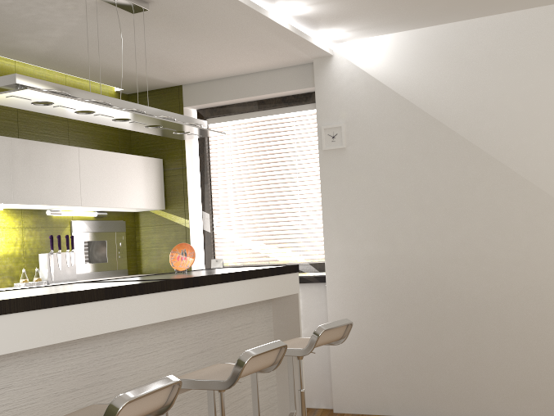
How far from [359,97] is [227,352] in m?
2.14

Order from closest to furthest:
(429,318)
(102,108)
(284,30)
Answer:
(102,108) → (284,30) → (429,318)

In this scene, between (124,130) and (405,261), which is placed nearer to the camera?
(405,261)

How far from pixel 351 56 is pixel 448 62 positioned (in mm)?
722

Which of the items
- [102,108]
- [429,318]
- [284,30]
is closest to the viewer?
[102,108]

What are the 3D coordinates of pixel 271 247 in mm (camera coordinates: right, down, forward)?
(-47, 328, 5979)

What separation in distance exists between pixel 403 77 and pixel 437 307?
165 centimetres

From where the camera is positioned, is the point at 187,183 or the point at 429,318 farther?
the point at 187,183

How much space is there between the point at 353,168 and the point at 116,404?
138 inches

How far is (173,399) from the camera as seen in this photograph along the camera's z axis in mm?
2491

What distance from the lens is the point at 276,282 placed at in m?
4.65

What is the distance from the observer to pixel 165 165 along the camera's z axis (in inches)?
245

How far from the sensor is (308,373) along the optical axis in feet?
18.4

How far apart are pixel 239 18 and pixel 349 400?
2835mm

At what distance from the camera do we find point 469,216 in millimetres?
4995

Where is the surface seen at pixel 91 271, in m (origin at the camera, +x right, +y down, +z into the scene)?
(-1.48, 0.50, 5.76)

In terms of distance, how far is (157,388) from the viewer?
2.31 meters

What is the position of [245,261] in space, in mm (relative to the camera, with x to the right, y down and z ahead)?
(-261, 450, 6080)

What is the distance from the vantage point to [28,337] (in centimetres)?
271

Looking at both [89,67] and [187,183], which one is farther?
[187,183]

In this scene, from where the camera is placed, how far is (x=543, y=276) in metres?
4.78

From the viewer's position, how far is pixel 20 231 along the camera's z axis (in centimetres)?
513

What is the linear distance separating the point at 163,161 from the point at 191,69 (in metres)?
0.96
